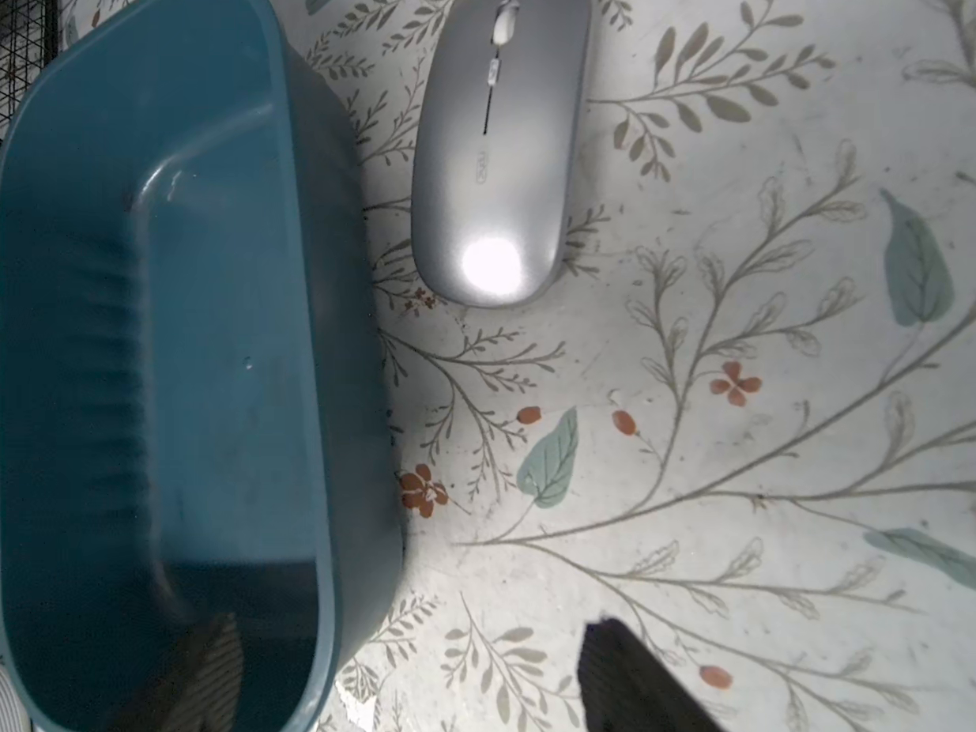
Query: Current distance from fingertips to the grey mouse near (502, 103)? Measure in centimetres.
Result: 15.3
